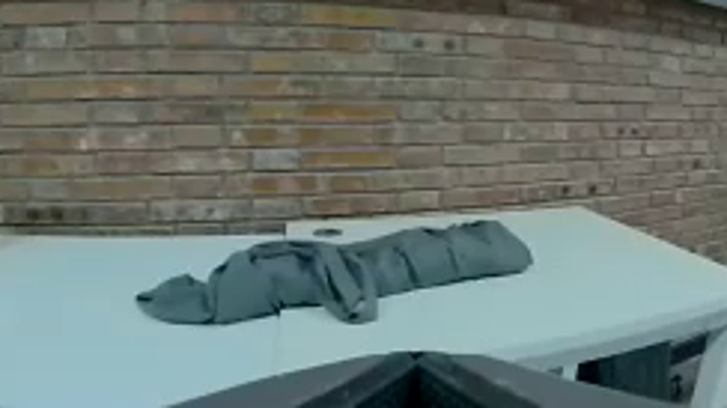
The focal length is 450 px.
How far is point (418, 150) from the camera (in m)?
1.163
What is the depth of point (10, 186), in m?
0.865
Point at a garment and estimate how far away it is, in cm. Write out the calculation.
Position in the image: (272, 275)
Endpoints: (331, 242), (338, 316)
Size in the image = sqrt((338 - 331)**2 + (316 - 242)**2) = 74 px
Actual size ~ 10.7 cm
Depth = focal length * actual size / size in the image = 450 * 10.7 / 74 = 65.1 cm
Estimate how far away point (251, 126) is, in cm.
103.2
